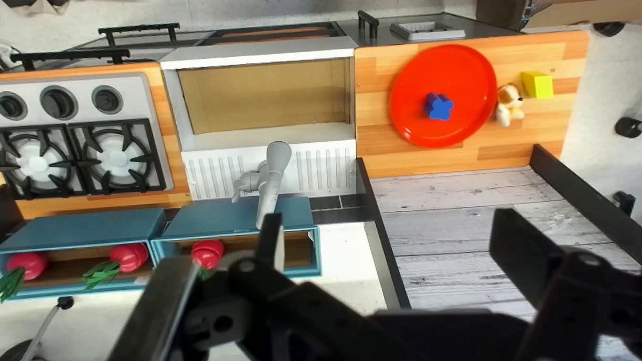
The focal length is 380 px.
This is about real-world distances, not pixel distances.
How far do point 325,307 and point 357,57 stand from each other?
60.5 cm

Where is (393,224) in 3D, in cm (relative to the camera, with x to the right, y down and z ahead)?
(12.2, 7.4, 64.9)

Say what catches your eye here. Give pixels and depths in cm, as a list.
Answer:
- block (537, 84): 65.4 cm
- stove (77, 98): 66.8 cm

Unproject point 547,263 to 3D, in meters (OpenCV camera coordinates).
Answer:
(0.074, 0.027, 0.125)

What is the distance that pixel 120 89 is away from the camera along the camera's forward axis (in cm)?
66.3

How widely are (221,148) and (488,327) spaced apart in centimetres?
68.5

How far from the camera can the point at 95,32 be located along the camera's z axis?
1201mm

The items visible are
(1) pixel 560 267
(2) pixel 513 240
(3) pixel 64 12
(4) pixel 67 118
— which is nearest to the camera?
(1) pixel 560 267

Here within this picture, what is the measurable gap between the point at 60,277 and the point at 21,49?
3.006ft

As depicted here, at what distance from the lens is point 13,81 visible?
655 millimetres

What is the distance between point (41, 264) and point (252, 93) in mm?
494

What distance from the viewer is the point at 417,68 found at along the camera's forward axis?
647mm

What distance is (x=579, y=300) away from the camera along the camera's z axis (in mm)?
91

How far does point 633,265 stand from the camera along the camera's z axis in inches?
21.06

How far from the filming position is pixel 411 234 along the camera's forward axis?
0.623m

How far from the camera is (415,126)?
0.693 m

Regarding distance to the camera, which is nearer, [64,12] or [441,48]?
[441,48]

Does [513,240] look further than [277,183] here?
No
